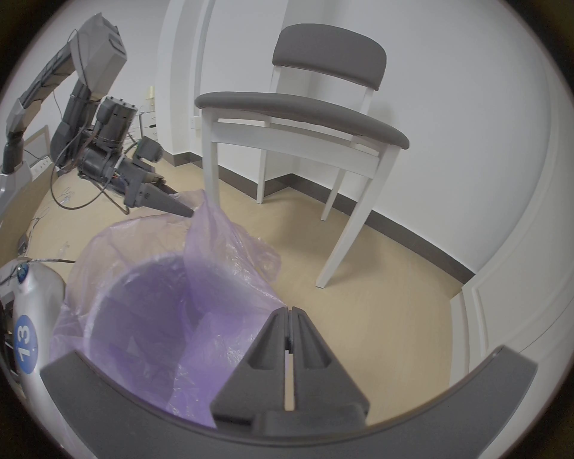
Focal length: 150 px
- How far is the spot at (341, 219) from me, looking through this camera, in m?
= 0.784
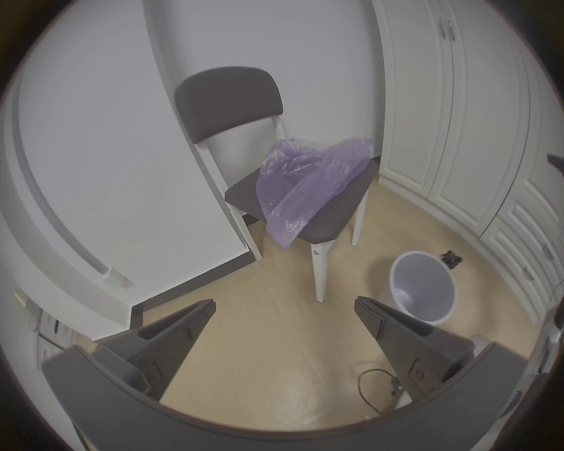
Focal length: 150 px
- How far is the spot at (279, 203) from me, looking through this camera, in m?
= 0.290
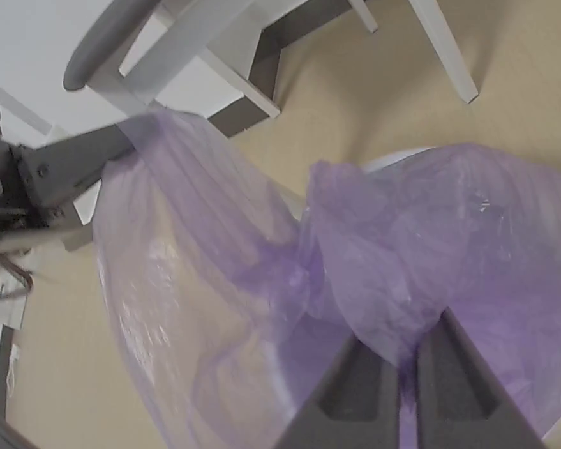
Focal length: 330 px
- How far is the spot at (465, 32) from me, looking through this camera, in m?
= 0.496
